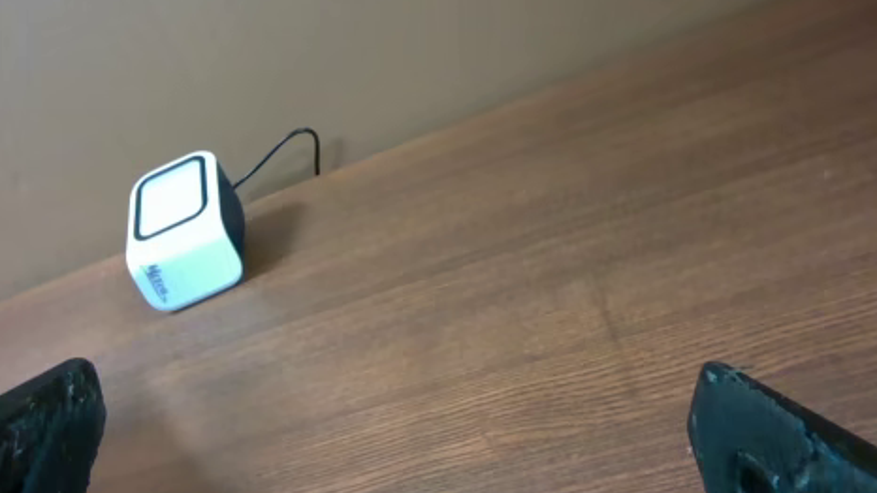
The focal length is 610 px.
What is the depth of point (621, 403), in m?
0.283
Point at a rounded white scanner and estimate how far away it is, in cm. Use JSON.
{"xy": [187, 213], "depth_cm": 52.0}
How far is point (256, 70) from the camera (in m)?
0.618
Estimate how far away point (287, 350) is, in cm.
41.8
